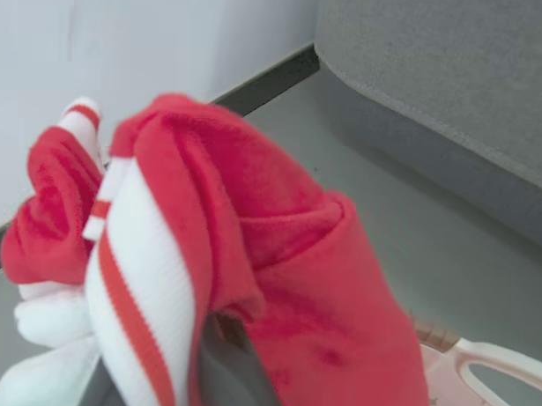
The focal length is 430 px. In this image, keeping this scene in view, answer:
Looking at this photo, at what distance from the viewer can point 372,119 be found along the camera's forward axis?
1.478 feet

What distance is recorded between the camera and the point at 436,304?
0.471 m

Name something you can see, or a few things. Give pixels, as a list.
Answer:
- red garment [318,307]

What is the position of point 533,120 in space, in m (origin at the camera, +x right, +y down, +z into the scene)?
(0.184, -0.057, 0.346)

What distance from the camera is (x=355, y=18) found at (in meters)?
0.410

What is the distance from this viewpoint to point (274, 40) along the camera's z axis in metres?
0.651

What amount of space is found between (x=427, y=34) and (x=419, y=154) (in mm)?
107

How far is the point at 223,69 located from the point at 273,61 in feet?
0.321

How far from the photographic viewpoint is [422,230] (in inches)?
21.14

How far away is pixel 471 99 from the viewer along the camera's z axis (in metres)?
0.371

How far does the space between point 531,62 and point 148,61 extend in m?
0.358

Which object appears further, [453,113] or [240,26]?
[240,26]

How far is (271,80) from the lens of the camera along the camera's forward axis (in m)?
0.695

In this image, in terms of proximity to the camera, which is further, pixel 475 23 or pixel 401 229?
pixel 401 229

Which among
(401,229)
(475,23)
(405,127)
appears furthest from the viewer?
(401,229)

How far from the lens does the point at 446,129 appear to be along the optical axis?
15.63 inches

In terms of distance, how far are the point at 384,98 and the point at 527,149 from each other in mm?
122

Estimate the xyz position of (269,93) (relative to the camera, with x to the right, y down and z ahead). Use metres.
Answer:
(-0.005, -0.169, 0.706)
